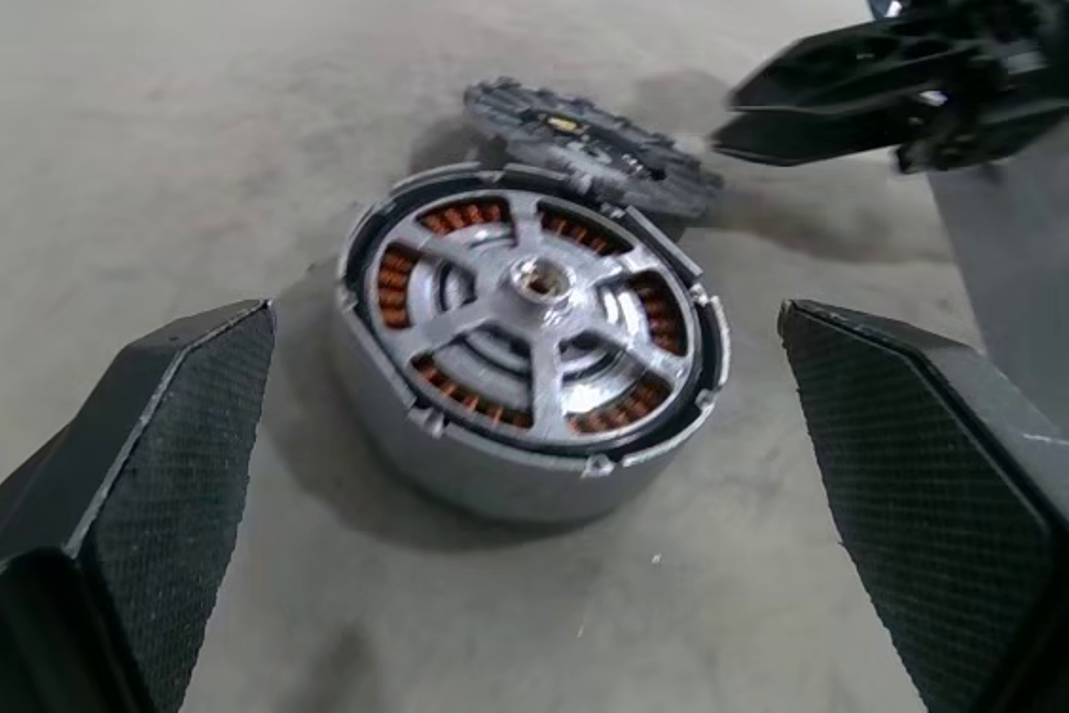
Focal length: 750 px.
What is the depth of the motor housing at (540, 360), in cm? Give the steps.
Physical size ≈ 8.7 cm
Edge pixels: (379, 205), (648, 464)
Apparent size = √((648 − 379)² + (464 − 205)²) = 373 px
Depth = focal length × physical size / apparent size = 750 × 8.7 / 373 = 17.5 cm
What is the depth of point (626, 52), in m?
0.336
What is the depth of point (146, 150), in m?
0.221
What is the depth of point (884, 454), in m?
0.079
